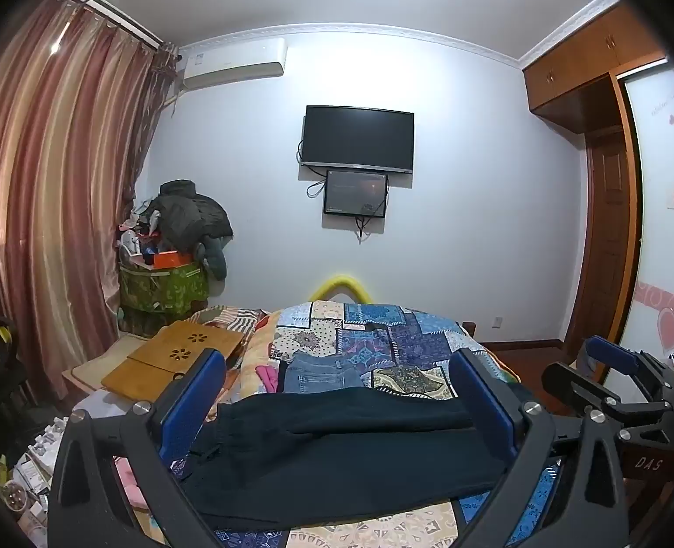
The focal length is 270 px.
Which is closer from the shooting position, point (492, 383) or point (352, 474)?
point (492, 383)

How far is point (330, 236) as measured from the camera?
1803mm

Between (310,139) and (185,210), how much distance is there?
93.1cm

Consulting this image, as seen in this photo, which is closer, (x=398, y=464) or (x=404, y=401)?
(x=398, y=464)

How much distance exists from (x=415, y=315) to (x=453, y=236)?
0.945 metres

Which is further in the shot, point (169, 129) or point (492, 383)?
point (169, 129)

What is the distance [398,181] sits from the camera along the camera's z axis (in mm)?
1700

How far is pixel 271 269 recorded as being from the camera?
6.134 feet

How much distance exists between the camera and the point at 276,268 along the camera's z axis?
186.6 centimetres

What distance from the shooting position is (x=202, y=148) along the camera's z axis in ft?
5.567

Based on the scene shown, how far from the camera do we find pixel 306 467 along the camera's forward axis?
0.326 meters

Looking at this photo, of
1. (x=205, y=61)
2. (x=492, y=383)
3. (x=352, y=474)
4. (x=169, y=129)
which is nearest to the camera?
(x=492, y=383)

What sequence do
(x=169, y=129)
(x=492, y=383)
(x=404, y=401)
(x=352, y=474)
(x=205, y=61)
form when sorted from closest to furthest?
(x=492, y=383) < (x=352, y=474) < (x=404, y=401) < (x=205, y=61) < (x=169, y=129)

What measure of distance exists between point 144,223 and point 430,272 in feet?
6.910

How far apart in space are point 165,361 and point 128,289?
3.767ft

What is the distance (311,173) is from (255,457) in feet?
5.504

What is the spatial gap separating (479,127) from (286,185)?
4.886 ft

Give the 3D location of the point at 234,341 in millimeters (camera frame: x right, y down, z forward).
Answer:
(-381, 252, 927)

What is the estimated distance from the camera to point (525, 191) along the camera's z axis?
5.422ft

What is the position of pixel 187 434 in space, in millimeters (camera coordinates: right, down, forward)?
(-54, 58, 73)

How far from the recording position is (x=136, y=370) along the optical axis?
0.618 metres

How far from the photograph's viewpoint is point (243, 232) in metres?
1.822

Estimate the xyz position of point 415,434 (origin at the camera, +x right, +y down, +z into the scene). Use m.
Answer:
(0.148, 0.301, 0.425)
